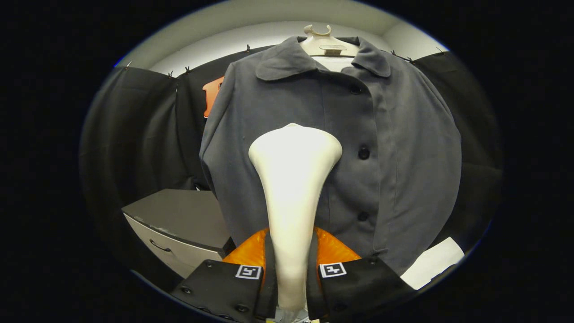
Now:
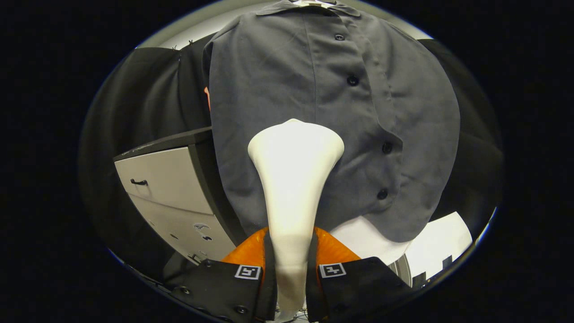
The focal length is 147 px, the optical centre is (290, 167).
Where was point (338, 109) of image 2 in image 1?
[346, 238]
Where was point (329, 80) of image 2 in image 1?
[343, 217]
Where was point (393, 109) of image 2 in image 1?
[391, 227]
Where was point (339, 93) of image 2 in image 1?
[349, 226]
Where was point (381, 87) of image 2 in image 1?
[388, 212]
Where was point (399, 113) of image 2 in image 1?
[396, 228]
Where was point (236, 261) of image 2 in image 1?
on the gripper
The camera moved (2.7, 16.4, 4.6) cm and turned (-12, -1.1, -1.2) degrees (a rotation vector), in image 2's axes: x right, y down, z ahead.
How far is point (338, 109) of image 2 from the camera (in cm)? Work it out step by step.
In image 1: (346, 238)
Lens distortion: too large to triangulate
Depth ≈ 15.9 cm
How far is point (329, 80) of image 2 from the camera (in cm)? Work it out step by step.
In image 1: (343, 217)
Lens distortion: too large to triangulate
Depth ≈ 14.7 cm
